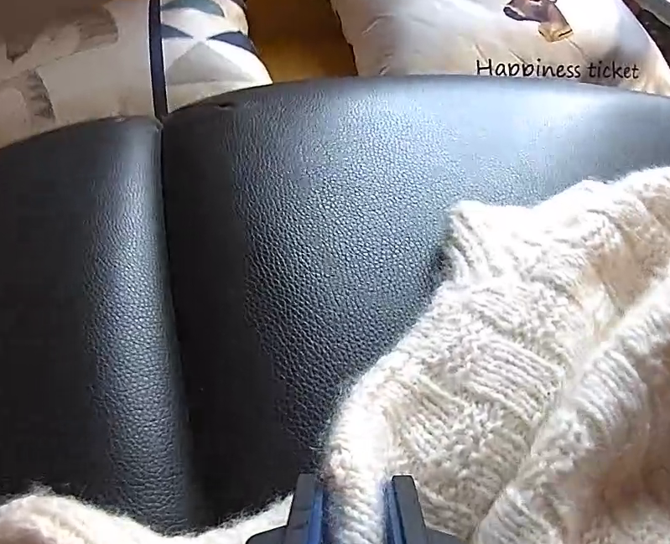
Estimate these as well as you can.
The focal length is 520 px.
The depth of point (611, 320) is 0.15 metres.
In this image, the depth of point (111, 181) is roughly 0.24 metres.
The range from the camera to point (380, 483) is 0.12 metres.
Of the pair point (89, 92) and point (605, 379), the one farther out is point (89, 92).
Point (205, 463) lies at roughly 0.16 metres from the camera.
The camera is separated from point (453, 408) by 0.14 metres.
